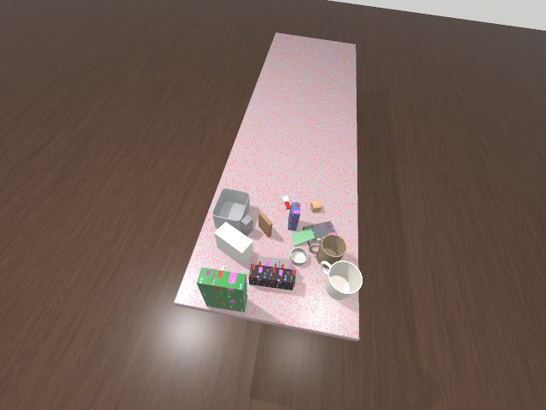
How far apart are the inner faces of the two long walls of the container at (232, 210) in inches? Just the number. 3.8
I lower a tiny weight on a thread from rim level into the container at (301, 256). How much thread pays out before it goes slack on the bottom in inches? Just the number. 0.9
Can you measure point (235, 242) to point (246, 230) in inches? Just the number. 3.8
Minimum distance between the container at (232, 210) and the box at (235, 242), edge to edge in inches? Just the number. 0.9
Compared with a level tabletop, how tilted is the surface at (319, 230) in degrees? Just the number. 0
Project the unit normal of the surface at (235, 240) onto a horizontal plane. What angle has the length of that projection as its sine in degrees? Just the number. 0
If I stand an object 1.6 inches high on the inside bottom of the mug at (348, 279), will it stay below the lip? yes
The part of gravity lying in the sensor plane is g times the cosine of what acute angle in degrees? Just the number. 54
